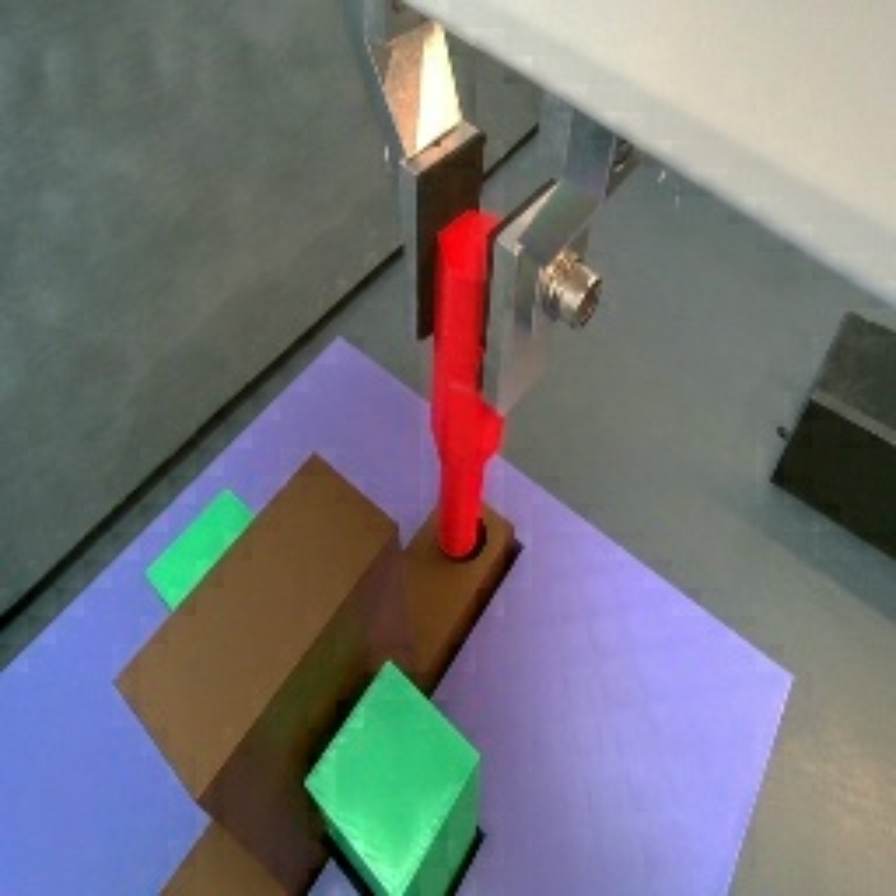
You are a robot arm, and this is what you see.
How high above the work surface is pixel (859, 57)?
218 millimeters

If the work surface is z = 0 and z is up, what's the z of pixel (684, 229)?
0 millimeters

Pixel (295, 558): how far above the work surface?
133 millimeters

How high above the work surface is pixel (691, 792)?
53 millimeters

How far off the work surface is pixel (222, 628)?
133 millimeters

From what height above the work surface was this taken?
240 millimeters

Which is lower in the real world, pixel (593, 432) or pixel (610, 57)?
pixel (593, 432)

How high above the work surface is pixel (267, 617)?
132 millimeters

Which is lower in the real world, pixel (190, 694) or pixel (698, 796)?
pixel (698, 796)

